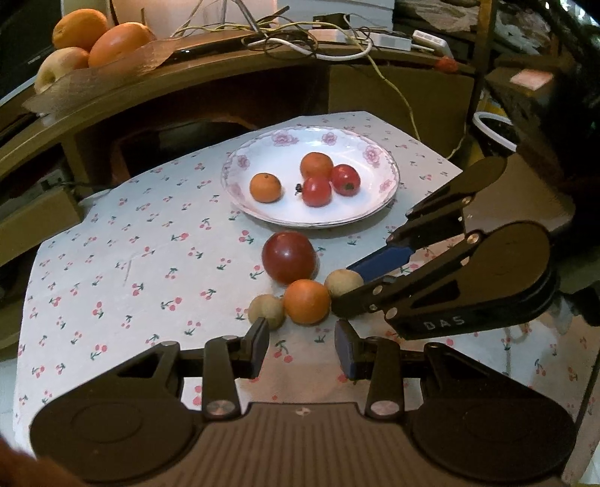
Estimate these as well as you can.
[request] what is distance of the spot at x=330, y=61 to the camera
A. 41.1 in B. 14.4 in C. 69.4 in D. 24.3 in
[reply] B
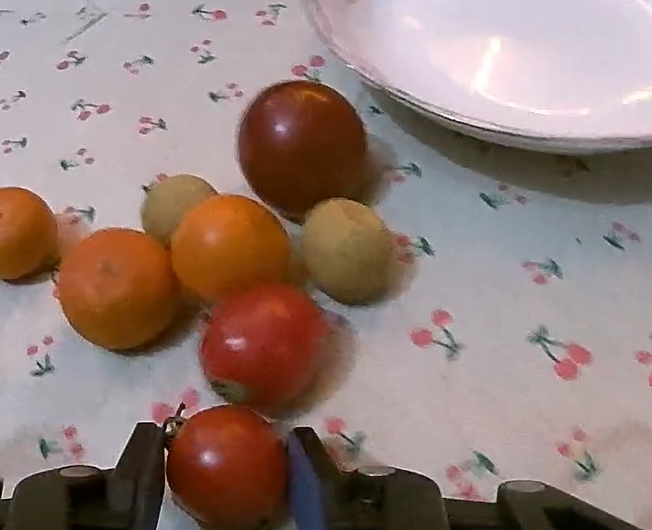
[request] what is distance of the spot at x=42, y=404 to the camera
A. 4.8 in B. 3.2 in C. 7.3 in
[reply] C
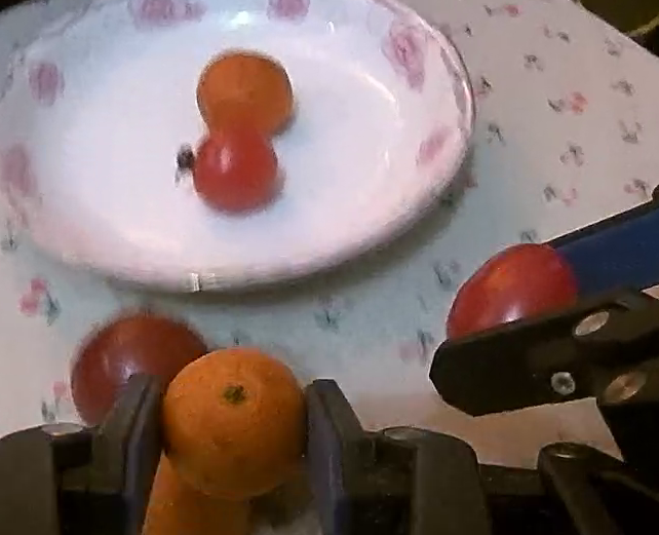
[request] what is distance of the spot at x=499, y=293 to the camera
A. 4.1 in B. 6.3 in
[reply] B
